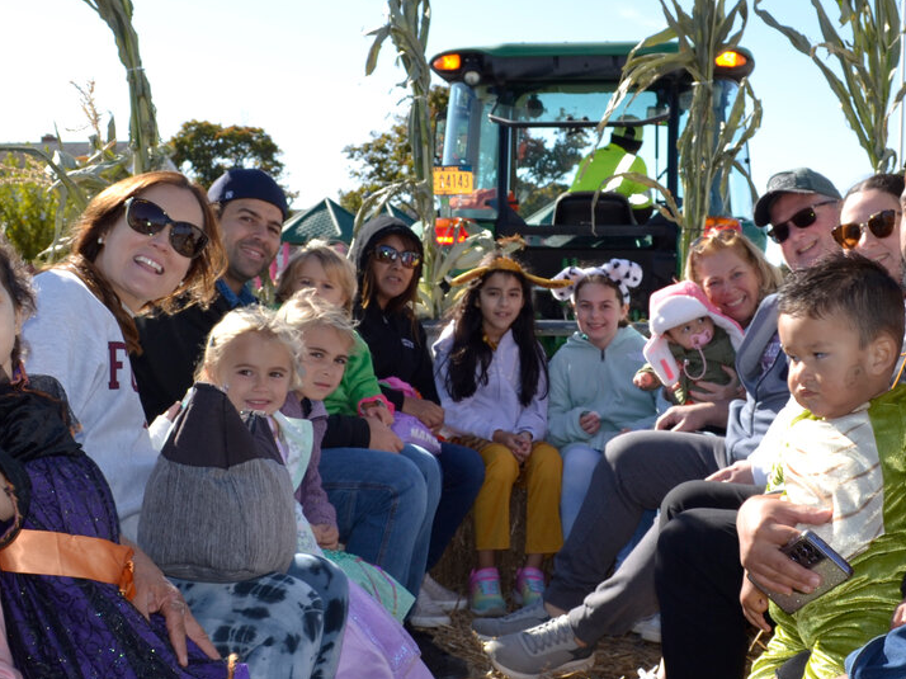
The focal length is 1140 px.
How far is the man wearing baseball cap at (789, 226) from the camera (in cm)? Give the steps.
Edge pixels: (797, 167), (797, 270)
Actual span: about 31.0 cm
Apparent span = 270 - 167 = 103 px
Depth = focal length * actual span / apparent span = 1140 * 31.0 / 103 = 343.1 cm
